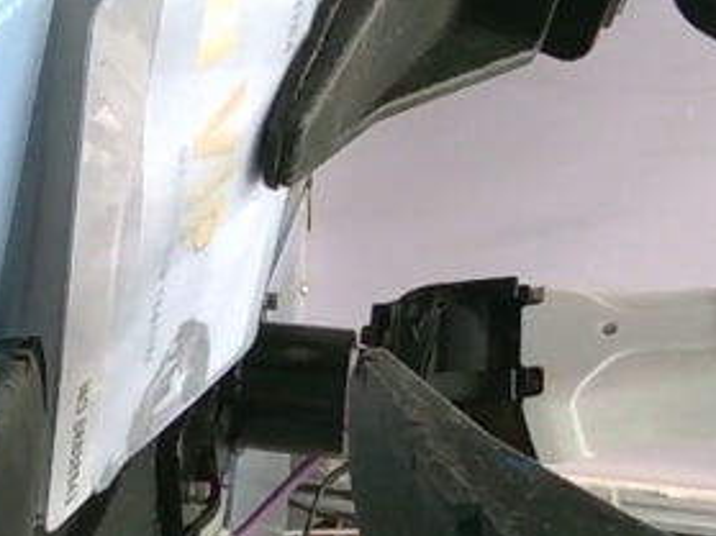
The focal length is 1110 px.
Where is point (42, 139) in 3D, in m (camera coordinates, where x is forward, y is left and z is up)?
(0.122, 0.036, 0.014)

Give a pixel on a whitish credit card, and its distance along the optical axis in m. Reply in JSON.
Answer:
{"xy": [180, 201], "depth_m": 0.149}

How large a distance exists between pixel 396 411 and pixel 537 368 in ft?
1.230

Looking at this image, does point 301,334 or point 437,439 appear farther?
point 301,334

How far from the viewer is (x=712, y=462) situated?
0.884m

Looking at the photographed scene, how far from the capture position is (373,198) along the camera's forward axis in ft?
2.654

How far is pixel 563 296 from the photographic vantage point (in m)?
0.499

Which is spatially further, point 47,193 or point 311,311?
point 311,311

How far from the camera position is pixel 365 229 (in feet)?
2.691

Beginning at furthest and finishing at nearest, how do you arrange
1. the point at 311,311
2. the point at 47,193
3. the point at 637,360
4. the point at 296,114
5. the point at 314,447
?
the point at 311,311, the point at 314,447, the point at 637,360, the point at 296,114, the point at 47,193

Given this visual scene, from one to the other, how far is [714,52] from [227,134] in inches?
24.96

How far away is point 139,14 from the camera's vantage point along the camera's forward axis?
0.118 meters

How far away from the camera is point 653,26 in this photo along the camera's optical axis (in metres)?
0.725

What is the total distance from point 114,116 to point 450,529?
6.3 cm

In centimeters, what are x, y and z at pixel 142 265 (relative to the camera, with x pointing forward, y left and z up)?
(14.7, 2.9, 0.0)

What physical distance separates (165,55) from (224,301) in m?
0.059

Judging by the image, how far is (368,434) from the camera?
125mm

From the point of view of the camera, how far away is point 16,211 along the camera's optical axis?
125mm
